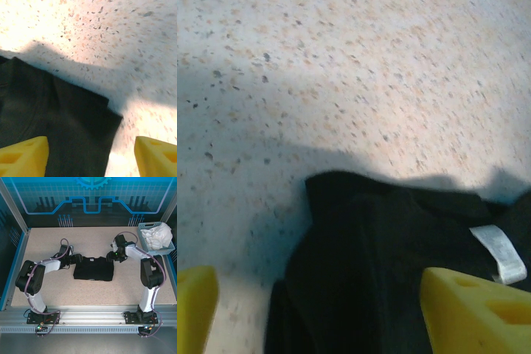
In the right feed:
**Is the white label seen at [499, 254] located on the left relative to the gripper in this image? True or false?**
False.

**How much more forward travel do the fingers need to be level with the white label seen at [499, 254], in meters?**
Approximately 0.042 meters.

